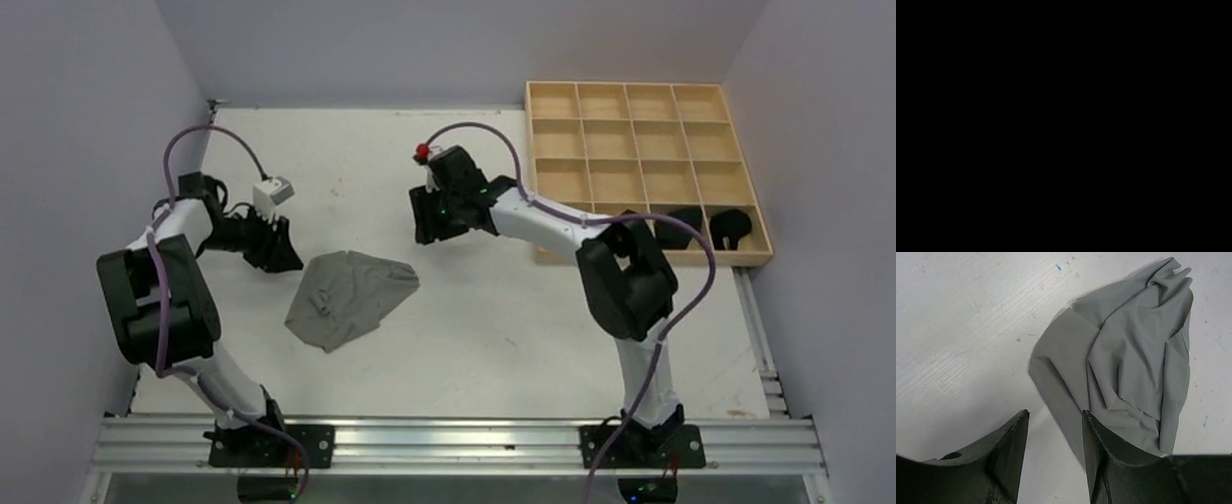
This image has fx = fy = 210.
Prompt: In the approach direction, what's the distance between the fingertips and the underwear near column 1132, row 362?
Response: 8.3 cm

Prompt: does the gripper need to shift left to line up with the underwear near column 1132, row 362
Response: Nope

